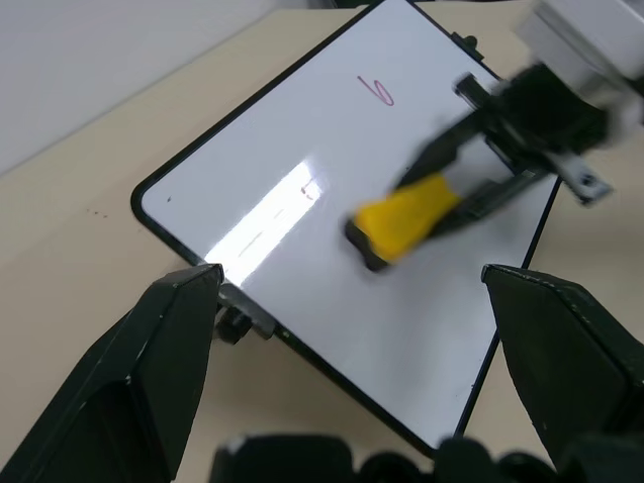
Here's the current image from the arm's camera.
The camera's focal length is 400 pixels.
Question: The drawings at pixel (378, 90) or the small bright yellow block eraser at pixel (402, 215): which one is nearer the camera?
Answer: the small bright yellow block eraser

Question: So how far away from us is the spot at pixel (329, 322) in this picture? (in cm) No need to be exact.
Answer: 19 centimetres

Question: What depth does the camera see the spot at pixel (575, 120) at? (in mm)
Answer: 174 millimetres

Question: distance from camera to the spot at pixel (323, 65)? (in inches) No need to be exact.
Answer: 10 inches

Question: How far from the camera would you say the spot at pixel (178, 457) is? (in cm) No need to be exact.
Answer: 7 centimetres

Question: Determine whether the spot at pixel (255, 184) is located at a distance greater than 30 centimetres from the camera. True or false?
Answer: false

